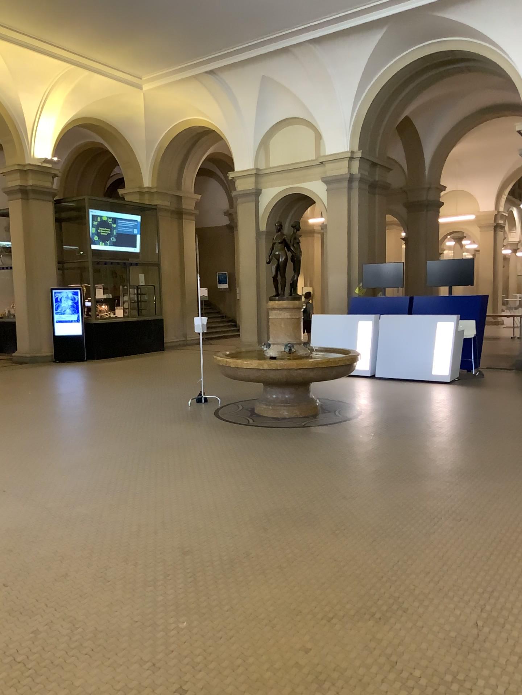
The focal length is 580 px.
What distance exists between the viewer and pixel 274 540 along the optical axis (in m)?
3.71

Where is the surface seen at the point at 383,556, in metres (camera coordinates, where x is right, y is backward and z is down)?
(0.74, -3.45, 1.29)

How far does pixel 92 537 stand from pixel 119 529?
0.19m

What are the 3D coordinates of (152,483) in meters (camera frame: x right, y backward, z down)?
(-0.90, -4.82, 1.20)

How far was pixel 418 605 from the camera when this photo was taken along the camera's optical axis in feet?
9.55

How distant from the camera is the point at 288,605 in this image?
9.61 feet

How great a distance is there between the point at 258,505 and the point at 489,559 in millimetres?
1647

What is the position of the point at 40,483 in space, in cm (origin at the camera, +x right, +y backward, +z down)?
(-182, -479, 119)

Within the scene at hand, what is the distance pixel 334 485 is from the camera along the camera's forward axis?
469 centimetres

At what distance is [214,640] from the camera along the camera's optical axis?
8.71 ft

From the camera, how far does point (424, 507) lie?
4191 mm

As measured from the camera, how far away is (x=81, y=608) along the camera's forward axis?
9.66 feet

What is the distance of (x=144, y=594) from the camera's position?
3.07 metres

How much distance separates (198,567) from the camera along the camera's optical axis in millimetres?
3355
